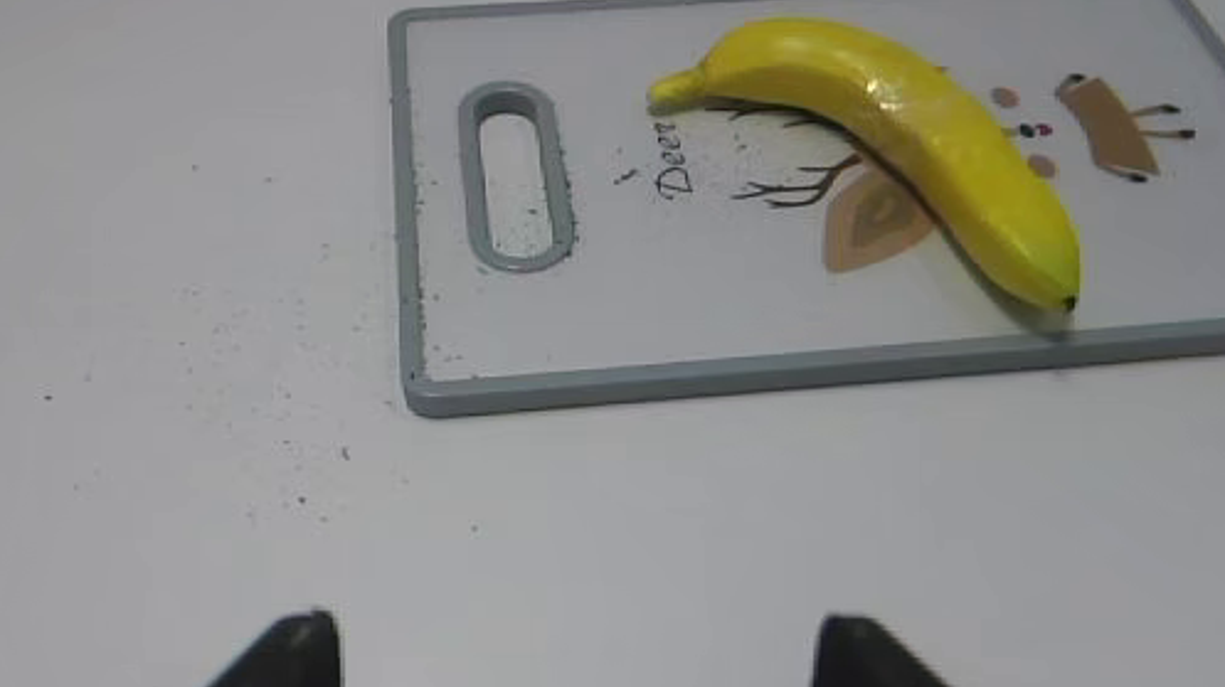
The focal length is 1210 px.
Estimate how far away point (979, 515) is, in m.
0.389
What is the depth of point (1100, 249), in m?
0.457
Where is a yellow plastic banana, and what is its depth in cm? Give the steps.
Position in the image: (846, 75)
Endpoints: (714, 45), (1076, 231)
Apparent span = √((1076 - 714)² + (231 - 45)²) = 407 px
True span ≈ 16.3 cm
Depth = focal length × true span / apparent span = 1210 × 16.3 / 407 = 48.5 cm
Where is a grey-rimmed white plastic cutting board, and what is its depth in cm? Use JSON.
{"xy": [691, 286], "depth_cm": 45.3}
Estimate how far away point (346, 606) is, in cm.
37.9
